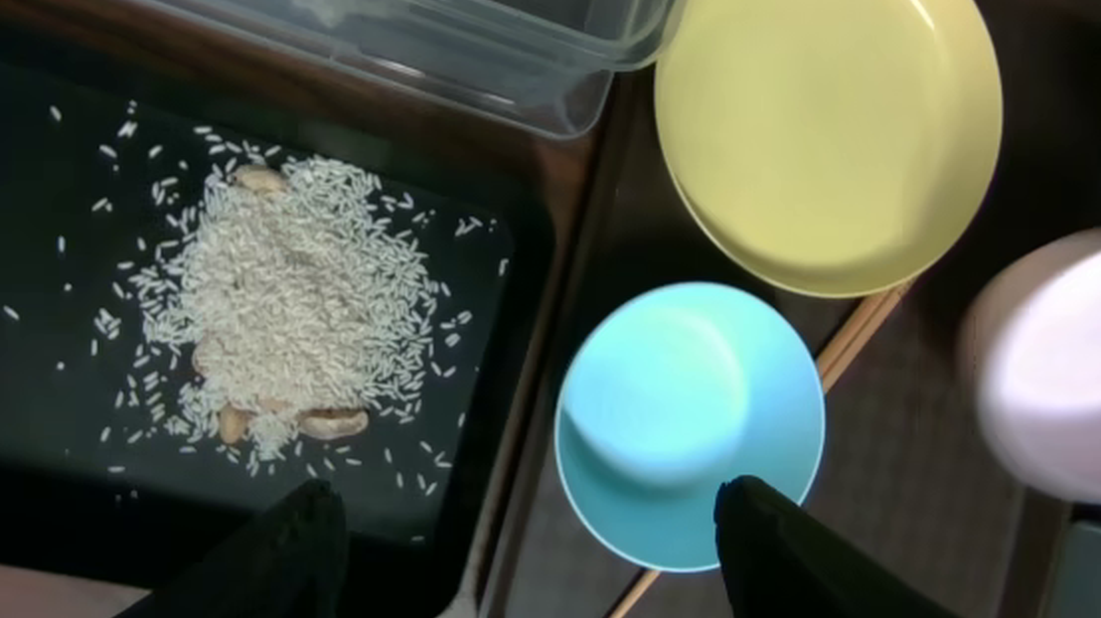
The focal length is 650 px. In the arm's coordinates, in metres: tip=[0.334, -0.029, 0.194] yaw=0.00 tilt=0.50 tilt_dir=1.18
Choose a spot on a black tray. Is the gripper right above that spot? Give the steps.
Black tray: pixel (0, 485)
Where the gripper would land: (431, 360)
Gap right in the picture ≈ -0.174 m
Gap up in the picture ≈ -0.050 m
Picture right, in the arm's axes = (cos(yaw), sin(yaw)) = (cos(0.00), sin(0.00)) = (1.000, 0.000)
Picture up, in the arm's axes = (-sin(yaw), cos(yaw)) = (0.000, 1.000)
Move = gap right × picture right + gap up × picture up = -0.174 × (1.000, 0.000) + (-0.050) × (0.000, 1.000) = (-0.174, -0.050) m
New position = tip + move = (0.334, -0.029) + (-0.174, -0.050) = (0.160, -0.079) m
Length of the move = √((-0.174)² + (-0.050)²) = 0.181 m
Lined up (within 0.02 m)? 0.181 ≥ 0.02, so no
